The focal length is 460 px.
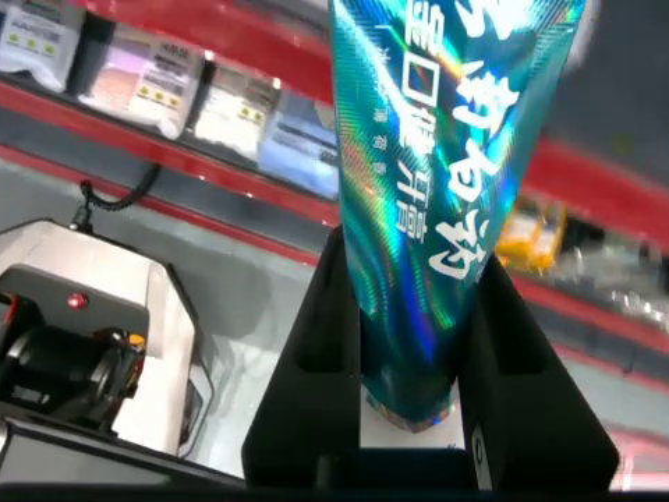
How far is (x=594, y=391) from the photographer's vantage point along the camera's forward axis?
120.6 cm

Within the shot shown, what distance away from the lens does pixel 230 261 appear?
115.7 centimetres

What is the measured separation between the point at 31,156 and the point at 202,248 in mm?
403

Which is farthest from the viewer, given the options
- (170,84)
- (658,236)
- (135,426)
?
(135,426)

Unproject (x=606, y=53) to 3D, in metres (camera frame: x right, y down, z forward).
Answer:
(0.185, -0.134, 0.294)

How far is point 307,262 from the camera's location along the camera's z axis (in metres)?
1.12

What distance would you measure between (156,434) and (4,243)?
18.21 inches

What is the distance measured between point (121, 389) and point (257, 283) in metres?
0.38

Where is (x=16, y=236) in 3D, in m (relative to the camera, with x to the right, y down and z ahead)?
(-0.601, -0.028, 0.902)

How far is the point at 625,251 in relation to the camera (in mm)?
702

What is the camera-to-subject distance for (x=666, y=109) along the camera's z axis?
290mm

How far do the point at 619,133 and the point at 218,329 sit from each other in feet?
3.38

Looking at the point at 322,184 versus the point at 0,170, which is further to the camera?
the point at 0,170

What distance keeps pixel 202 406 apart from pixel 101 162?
60.2 centimetres

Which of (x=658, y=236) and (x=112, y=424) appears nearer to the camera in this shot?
(x=658, y=236)

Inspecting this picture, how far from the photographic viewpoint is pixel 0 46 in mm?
622

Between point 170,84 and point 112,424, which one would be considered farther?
point 112,424

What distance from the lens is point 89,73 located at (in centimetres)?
64.8

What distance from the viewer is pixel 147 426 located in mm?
907

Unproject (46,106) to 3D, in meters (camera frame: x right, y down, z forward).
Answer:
(-0.396, -0.200, 0.656)

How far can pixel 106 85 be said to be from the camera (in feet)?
2.11

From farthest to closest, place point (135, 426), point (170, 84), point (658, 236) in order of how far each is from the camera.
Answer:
point (135, 426) → point (170, 84) → point (658, 236)

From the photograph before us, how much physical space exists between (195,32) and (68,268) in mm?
771
